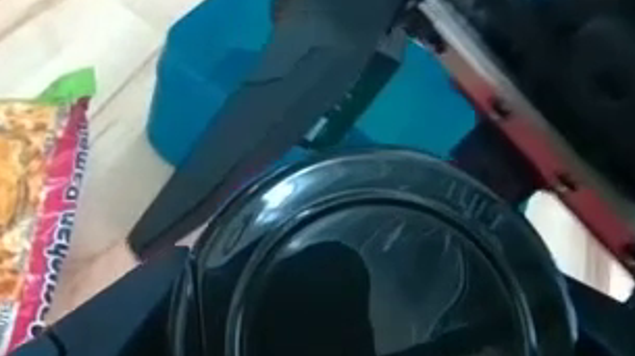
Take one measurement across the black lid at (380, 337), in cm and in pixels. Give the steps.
True size ≈ 4.5 cm
Edge pixels: (169, 337), (577, 337)
Size in the image = 577 - 169 = 408 px
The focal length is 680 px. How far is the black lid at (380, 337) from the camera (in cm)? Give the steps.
Distance = focal length · true size / size in the image = 680 · 4.5 / 408 = 7.5 cm
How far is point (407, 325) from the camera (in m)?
0.071
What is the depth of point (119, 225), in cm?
31.1
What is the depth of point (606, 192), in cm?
13.9
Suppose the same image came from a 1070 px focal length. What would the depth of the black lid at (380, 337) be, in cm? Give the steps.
Distance = focal length · true size / size in the image = 1070 · 4.5 / 408 = 11.8 cm
